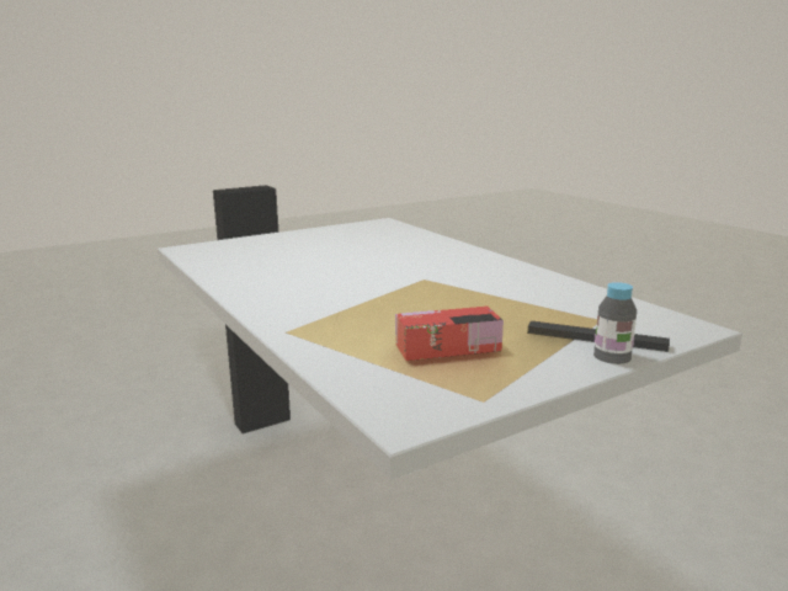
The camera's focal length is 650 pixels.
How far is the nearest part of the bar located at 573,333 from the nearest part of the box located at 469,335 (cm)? 6 cm
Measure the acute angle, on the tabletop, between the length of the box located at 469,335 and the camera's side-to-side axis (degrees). 13 deg
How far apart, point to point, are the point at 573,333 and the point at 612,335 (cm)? 9 cm
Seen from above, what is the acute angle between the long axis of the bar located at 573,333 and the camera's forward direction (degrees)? 68 deg
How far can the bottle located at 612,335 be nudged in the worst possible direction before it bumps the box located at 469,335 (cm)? 12 cm
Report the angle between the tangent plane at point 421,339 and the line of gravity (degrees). 0 deg
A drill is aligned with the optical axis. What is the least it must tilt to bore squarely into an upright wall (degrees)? 19 deg
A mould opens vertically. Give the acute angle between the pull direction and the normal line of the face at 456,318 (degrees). 2 deg
